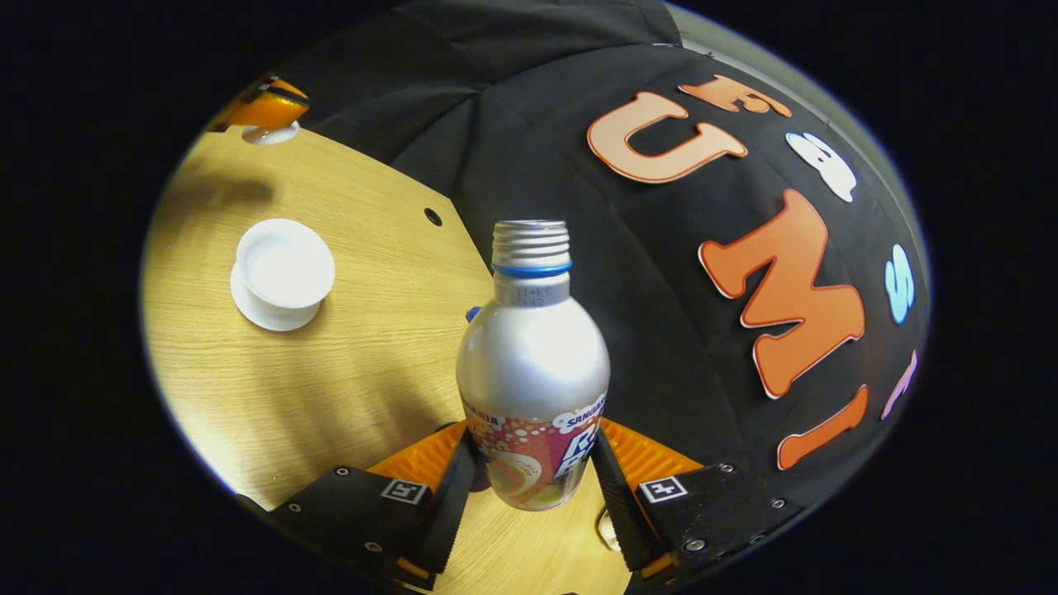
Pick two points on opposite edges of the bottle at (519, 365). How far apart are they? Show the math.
Physical size ≈ 5.7 cm
Edge pixels: (456, 365), (609, 365)
Size in pixels = 609 − 456 = 153 px
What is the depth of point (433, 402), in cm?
26.5
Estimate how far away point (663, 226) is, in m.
0.38
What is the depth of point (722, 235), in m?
0.34
